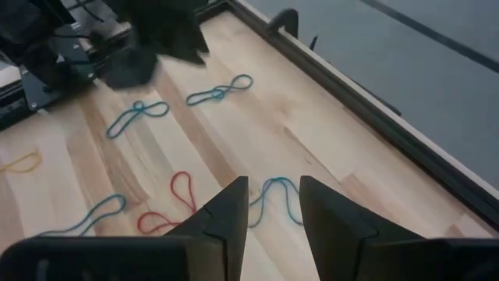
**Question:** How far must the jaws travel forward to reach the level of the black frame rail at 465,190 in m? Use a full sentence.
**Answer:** Along the gripper's pointing direction, the black frame rail at 465,190 lies ahead of the fingertips by 0.170m.

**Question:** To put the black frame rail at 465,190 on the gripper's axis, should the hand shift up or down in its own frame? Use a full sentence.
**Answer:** In the gripper's frame, pointing straight at the black frame rail at 465,190 requires the gripper to move down.

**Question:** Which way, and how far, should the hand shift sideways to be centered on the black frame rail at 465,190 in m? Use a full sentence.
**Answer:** In the left-right direction, the black frame rail at 465,190 is displaced from the claw by 0.250m right.

